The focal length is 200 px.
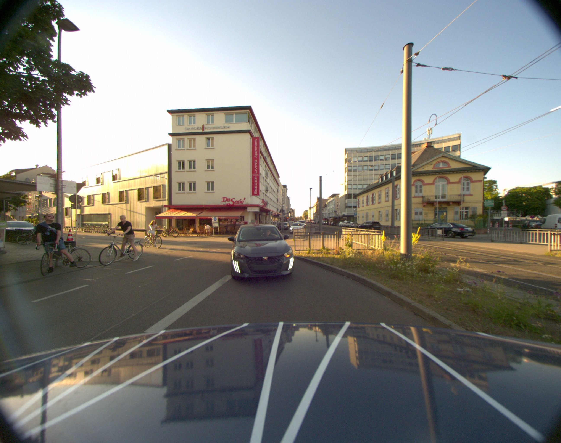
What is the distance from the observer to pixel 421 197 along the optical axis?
99.6 ft

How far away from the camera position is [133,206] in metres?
29.9

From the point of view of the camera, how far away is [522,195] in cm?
7144

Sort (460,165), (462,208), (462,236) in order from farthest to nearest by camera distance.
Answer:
(462,208)
(460,165)
(462,236)

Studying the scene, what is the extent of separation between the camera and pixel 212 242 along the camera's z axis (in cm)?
1550

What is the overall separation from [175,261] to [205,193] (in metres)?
18.5

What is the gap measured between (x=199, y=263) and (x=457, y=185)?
119ft

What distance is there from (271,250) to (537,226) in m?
45.9

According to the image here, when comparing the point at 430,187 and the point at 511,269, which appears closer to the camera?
the point at 511,269

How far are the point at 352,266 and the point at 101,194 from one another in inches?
1772

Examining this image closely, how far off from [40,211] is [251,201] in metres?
62.8

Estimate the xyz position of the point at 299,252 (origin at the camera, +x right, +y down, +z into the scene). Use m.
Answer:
(0.83, 1.31, 8.95)

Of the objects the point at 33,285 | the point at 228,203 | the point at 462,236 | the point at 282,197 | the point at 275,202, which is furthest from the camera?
the point at 282,197

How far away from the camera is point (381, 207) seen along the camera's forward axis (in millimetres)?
39907

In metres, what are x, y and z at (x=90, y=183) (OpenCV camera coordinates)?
(-35.79, -7.51, 36.87)

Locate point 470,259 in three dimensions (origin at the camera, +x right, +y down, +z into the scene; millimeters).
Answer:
(7563, 1454, 7903)

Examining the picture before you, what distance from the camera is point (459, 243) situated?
13399mm

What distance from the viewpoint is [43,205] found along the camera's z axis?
163ft

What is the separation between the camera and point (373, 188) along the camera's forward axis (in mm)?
43616

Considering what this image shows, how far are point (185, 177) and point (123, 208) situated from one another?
1433 cm

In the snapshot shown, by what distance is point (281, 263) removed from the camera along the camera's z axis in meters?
5.16

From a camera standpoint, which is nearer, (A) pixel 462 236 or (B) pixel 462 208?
(A) pixel 462 236

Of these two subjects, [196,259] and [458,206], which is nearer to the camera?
[196,259]
